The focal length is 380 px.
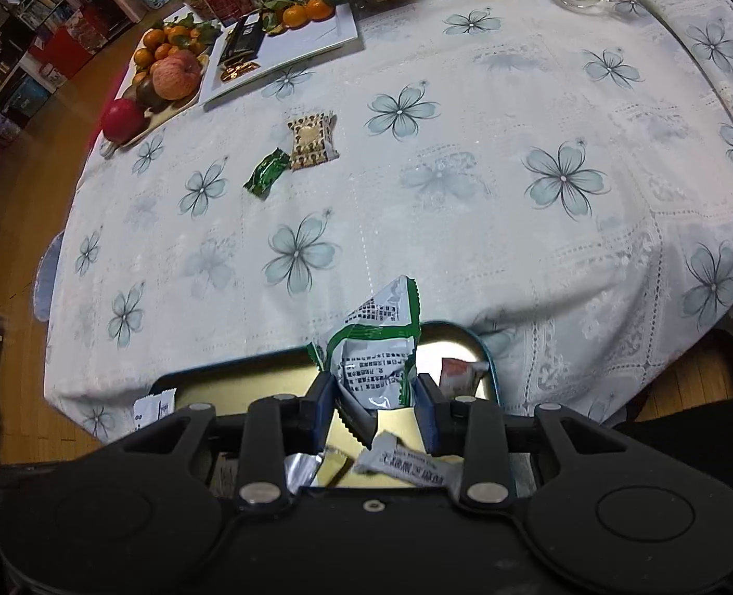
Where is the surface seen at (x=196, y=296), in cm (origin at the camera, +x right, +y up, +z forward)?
(-18.3, 0.0, 39.0)

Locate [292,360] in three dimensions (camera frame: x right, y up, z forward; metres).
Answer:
(-0.062, -0.053, 0.318)

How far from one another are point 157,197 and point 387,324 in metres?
0.464

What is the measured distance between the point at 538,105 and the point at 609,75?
0.355 ft

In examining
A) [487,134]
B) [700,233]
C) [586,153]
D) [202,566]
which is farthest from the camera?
[487,134]

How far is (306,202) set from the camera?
379mm

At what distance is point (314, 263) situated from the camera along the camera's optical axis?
0.353 m

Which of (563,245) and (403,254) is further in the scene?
(403,254)

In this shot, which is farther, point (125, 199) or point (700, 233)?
point (125, 199)

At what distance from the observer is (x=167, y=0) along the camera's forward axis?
168.3 cm

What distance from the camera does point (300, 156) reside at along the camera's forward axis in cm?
38.7

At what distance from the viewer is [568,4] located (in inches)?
14.32

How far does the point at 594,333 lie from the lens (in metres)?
0.263

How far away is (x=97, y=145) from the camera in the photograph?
61.3 cm

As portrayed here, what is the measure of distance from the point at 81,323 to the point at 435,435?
22.14 inches

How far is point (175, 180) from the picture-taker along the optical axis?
46.9 centimetres

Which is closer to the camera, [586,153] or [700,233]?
[700,233]

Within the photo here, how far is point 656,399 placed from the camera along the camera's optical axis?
1.502ft

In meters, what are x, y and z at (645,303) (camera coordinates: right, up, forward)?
(0.229, -0.007, 0.259)

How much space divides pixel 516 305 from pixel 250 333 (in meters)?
0.237

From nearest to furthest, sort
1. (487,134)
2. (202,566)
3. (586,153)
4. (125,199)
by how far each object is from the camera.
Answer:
(202,566) → (586,153) → (487,134) → (125,199)

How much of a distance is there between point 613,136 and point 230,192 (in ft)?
1.367

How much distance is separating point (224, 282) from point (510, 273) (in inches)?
10.85
